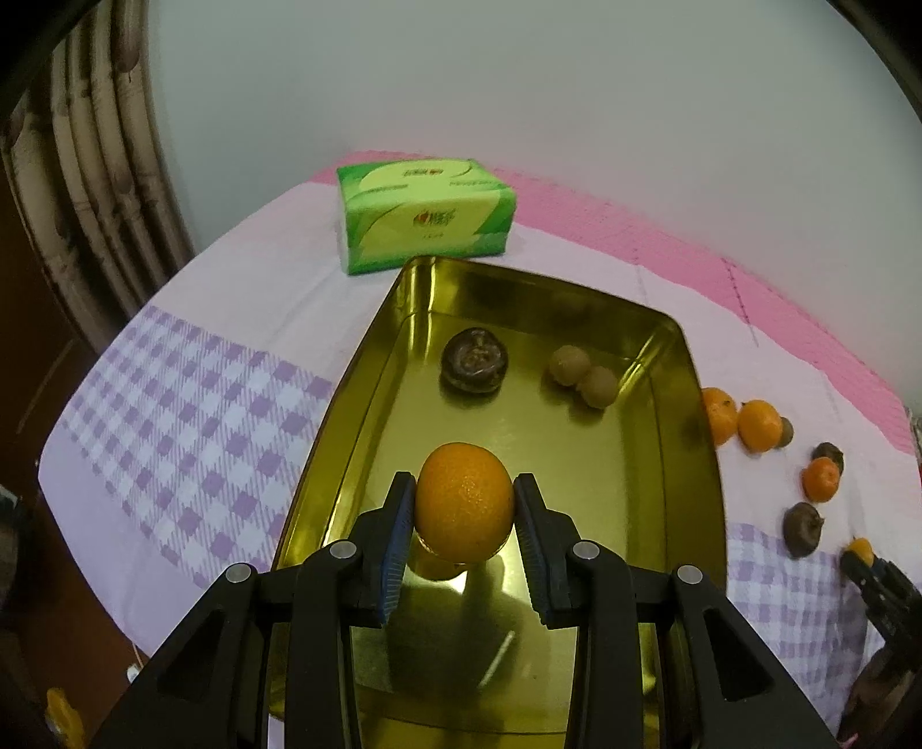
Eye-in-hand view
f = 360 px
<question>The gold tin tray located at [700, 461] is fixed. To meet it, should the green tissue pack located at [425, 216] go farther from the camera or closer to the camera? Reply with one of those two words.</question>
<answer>Closer.</answer>
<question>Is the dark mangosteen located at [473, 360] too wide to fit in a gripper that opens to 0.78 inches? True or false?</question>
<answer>True.</answer>
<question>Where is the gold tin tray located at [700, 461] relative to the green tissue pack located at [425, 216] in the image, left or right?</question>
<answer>Right.</answer>
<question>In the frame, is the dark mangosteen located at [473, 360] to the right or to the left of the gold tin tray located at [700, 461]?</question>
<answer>Left.</answer>
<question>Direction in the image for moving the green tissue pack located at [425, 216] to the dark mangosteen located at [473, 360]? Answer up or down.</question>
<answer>Down.</answer>
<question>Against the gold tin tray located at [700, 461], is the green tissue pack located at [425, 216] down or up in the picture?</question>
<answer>Up.</answer>
